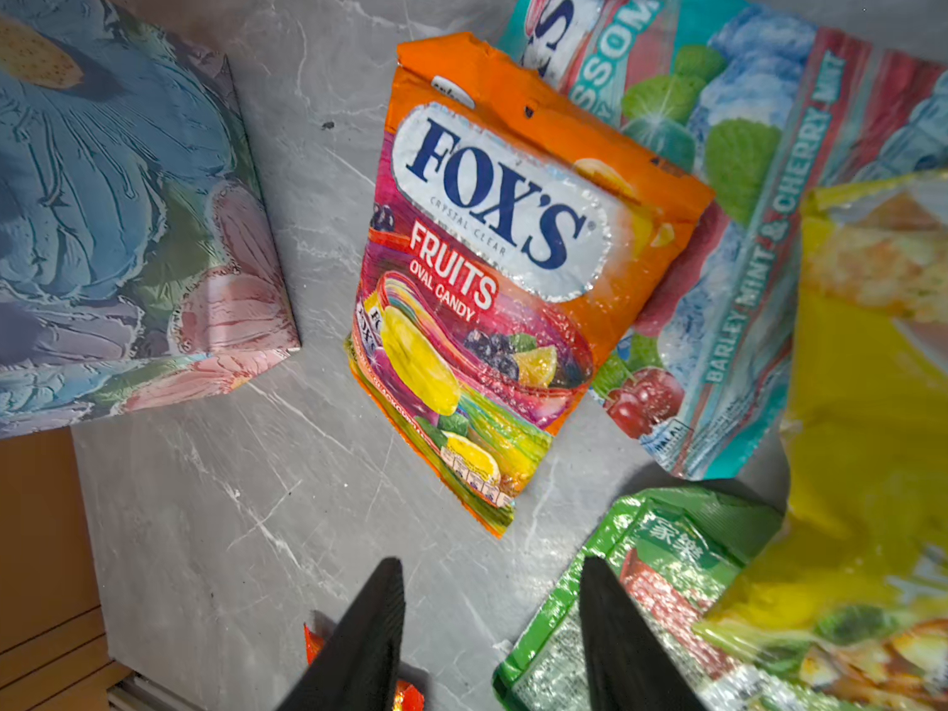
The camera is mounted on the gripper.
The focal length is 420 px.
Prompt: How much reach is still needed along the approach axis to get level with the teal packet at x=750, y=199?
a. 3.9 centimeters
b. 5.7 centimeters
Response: b

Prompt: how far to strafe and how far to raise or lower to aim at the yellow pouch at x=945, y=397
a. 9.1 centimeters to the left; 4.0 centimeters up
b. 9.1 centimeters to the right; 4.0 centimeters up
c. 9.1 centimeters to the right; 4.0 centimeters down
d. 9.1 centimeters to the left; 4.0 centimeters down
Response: b

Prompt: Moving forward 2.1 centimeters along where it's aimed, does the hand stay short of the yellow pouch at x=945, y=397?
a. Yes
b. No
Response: b

